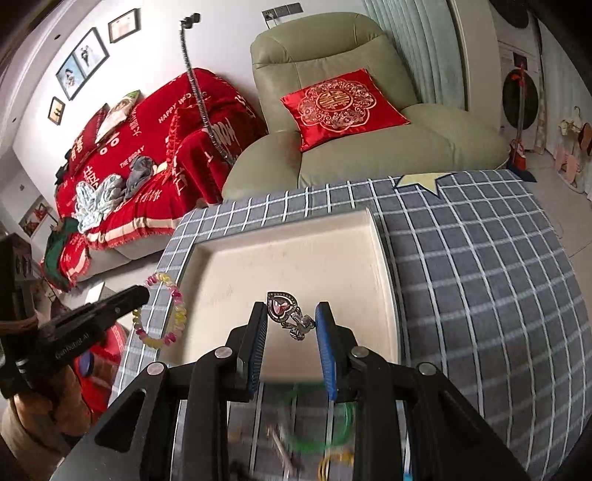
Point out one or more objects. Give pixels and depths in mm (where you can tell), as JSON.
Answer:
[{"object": "grey checked tablecloth", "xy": [481, 277], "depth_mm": 201}, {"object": "red stone", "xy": [283, 308], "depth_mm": 129}, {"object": "green bangle", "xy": [314, 421]}, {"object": "yellow cord bracelet", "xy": [336, 458]}]

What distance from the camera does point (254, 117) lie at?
50.12 inches

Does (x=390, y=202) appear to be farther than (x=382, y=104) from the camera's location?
No

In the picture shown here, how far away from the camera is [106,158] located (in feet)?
4.183

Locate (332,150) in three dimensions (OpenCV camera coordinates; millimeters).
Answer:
(136, -328, 667)

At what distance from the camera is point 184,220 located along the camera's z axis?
497 millimetres

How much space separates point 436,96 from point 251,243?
43.83 inches

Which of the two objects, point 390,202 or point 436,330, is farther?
point 390,202

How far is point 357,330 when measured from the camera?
0.225 metres

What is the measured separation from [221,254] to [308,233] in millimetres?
151

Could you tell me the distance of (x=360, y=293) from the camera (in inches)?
9.86

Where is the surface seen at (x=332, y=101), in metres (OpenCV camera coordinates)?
(0.161, -0.571, 0.710)

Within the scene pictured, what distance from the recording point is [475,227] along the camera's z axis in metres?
0.243

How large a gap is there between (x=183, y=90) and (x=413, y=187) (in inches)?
57.20

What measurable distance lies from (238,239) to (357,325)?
218 millimetres

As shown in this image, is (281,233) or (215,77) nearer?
(281,233)

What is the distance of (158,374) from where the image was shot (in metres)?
0.061

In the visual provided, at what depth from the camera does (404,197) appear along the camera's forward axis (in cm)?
32.2
